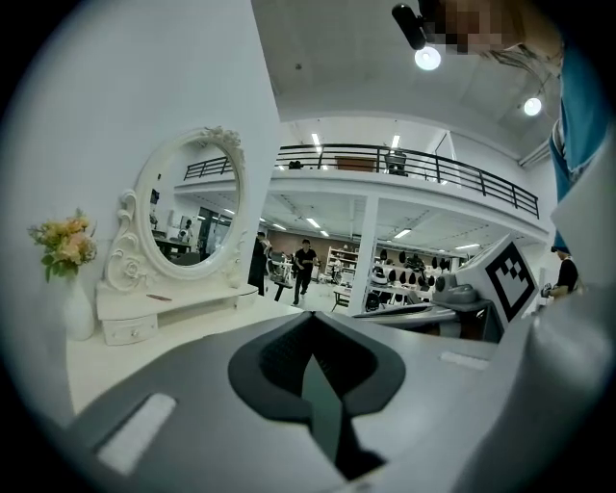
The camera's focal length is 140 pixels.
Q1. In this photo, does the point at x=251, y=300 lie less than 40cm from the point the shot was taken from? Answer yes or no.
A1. no

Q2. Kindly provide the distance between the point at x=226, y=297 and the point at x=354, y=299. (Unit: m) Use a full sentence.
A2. The 3D distance between the point at x=226, y=297 and the point at x=354, y=299 comes to 2.327m.

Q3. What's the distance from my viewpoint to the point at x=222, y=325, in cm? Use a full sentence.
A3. The z-distance from the camera to the point at x=222, y=325 is 48.1cm.

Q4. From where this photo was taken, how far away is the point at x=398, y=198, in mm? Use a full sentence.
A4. Relative to the camera, the point at x=398, y=198 sits at a depth of 2328mm.

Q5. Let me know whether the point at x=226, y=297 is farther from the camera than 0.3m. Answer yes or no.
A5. yes

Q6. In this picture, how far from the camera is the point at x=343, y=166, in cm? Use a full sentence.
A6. The distance from the camera to the point at x=343, y=166 is 288.1cm.

